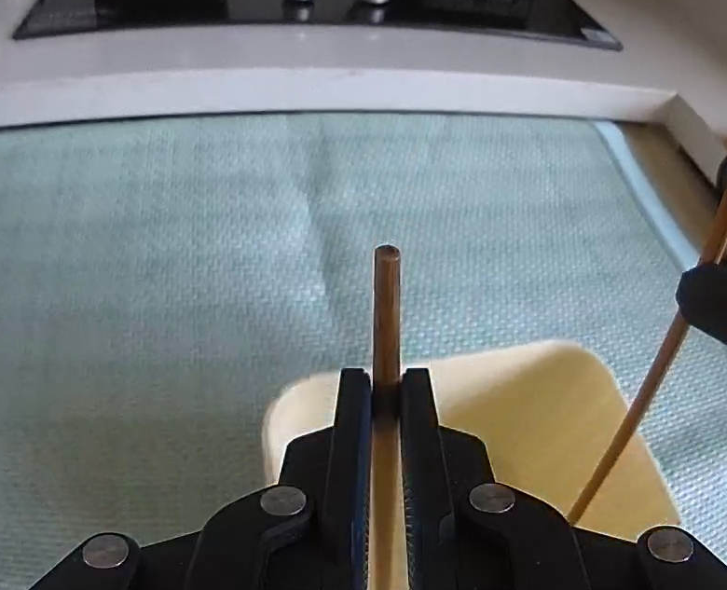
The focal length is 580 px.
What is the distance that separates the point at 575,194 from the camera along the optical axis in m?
0.54

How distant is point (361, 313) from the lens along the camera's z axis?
0.42 m

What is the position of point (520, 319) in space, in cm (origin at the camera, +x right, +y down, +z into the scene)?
(12.1, 2.0, 43.4)

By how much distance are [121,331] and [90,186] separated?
159 mm

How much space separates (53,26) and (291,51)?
0.916ft

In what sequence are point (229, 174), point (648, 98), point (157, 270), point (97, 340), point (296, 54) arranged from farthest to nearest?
point (648, 98), point (296, 54), point (229, 174), point (157, 270), point (97, 340)

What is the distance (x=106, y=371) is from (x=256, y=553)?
1.081 ft

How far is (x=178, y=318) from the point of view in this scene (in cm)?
39.5

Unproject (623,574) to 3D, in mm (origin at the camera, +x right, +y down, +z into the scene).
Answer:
(36, 40, 68)

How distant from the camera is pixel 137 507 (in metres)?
0.31

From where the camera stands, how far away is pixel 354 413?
0.10 m

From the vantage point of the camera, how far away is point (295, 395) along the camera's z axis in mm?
231

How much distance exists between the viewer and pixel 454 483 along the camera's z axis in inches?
3.42

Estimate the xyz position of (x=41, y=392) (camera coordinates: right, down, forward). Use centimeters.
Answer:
(-21.5, 7.0, 34.0)

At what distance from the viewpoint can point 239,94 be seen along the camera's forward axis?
52.0 centimetres

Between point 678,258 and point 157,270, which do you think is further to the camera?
point 678,258

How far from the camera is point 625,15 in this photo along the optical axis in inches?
30.27

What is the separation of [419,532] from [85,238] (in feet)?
1.40

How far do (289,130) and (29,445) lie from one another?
366mm

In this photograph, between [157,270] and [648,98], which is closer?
[157,270]

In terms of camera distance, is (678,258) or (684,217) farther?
(684,217)

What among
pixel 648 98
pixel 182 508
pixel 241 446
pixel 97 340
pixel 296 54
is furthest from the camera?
pixel 648 98

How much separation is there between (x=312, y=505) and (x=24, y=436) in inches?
12.74
